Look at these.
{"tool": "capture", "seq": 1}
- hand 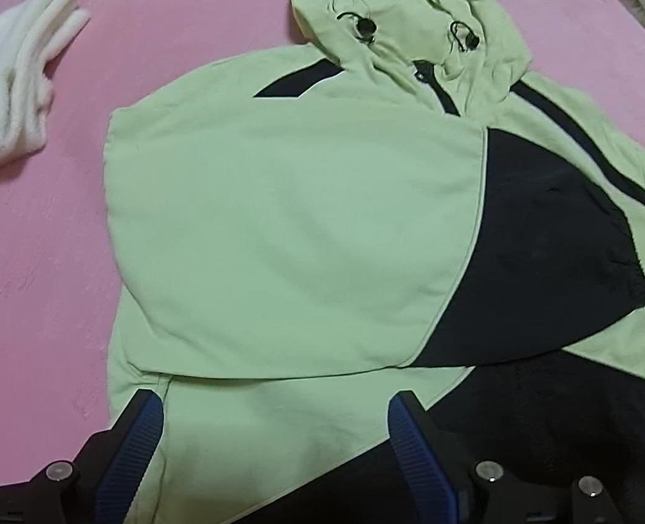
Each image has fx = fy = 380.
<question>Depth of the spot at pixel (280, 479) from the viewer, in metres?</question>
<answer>0.199 meters</answer>
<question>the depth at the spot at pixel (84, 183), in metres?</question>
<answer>0.271 meters</answer>
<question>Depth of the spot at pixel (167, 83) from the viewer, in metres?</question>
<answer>0.320 meters</answer>
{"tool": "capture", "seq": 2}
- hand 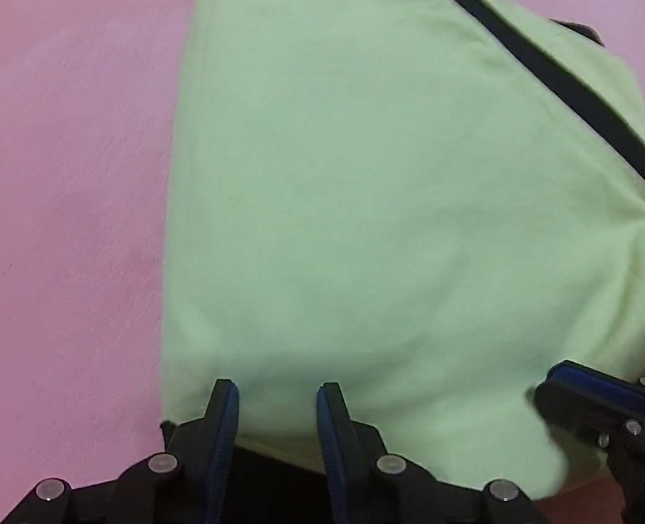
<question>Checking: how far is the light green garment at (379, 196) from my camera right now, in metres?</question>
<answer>0.140 meters</answer>
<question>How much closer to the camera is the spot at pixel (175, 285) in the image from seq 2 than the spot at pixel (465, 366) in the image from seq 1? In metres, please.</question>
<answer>0.104 meters</answer>
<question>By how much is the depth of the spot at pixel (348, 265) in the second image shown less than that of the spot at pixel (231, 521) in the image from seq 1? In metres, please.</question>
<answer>0.048 meters</answer>
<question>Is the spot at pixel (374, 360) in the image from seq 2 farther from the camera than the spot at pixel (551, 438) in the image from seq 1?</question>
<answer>nope</answer>
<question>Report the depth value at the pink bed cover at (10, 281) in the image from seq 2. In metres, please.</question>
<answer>0.123 meters</answer>
